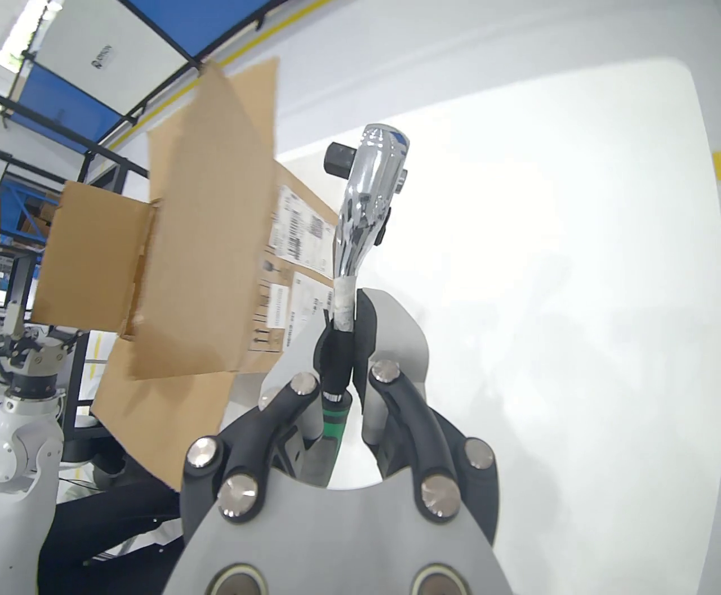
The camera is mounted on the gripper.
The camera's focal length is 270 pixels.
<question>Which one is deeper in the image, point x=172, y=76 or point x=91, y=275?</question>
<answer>point x=172, y=76</answer>
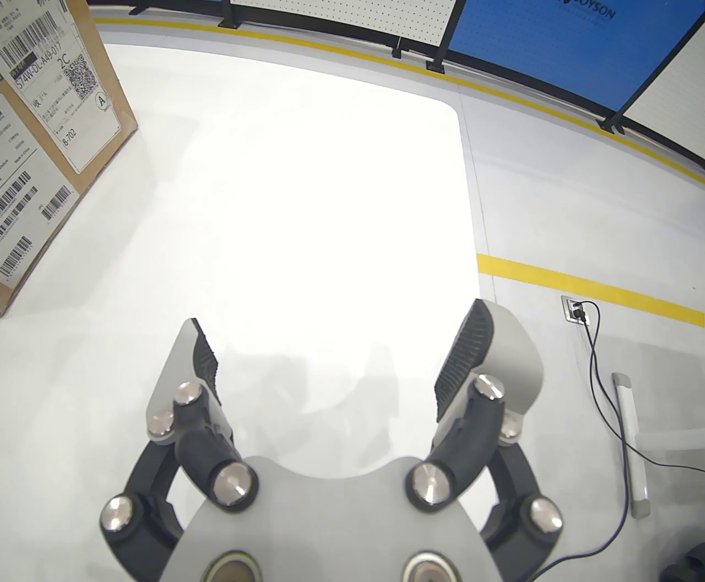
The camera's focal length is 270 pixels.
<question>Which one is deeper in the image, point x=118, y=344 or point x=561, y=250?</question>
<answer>point x=561, y=250</answer>
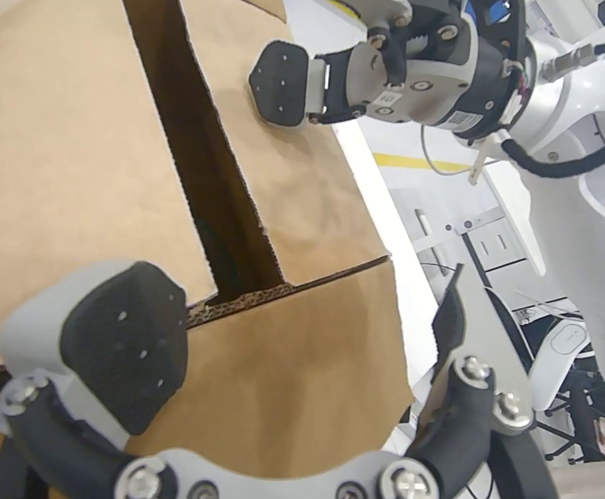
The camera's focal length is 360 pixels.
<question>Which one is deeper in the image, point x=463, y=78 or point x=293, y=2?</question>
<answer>point x=293, y=2</answer>
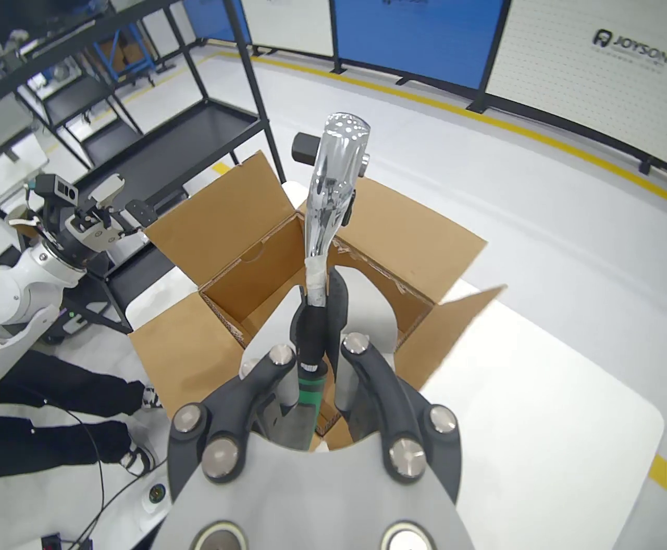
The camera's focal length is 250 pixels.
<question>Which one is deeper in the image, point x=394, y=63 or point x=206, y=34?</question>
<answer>point x=206, y=34</answer>
